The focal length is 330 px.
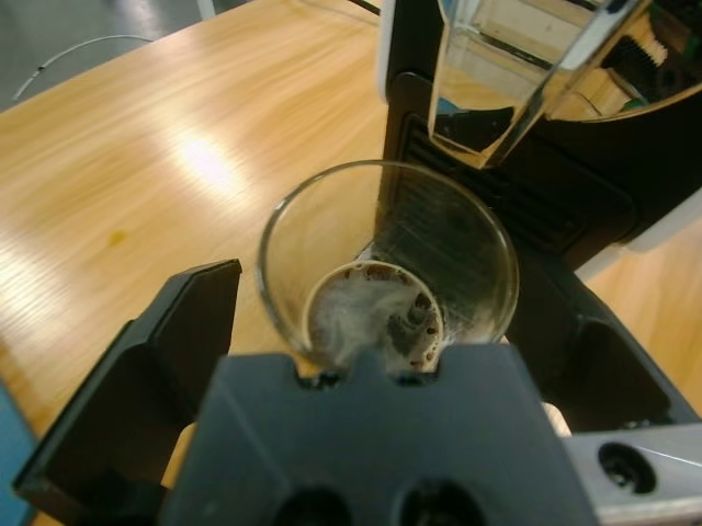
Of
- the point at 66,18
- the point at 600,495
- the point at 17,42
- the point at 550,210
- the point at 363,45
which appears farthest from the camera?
the point at 66,18

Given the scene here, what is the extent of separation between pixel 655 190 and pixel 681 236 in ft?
0.773

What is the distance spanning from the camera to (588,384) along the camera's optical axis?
7.5 cm

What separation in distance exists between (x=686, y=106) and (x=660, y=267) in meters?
0.219

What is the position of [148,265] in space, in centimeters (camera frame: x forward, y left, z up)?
(20.1, 13.0, 1.1)

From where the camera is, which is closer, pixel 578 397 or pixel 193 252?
pixel 578 397

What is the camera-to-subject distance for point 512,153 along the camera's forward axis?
94 millimetres

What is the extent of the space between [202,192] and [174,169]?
3.2 centimetres

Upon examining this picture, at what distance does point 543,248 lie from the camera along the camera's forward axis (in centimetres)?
10.9

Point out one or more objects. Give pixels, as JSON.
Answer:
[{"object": "clear glass tumbler", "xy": [386, 269]}]

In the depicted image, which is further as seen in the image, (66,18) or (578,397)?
(66,18)

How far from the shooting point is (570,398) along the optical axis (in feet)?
0.261

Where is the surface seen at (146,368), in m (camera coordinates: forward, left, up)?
(0.074, 0.048, -0.019)

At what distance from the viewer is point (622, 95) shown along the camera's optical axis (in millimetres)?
67

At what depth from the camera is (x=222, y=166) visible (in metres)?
0.242

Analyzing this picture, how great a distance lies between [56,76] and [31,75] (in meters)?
0.139

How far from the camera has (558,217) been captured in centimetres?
9.9

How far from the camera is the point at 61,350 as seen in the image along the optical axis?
17.5cm
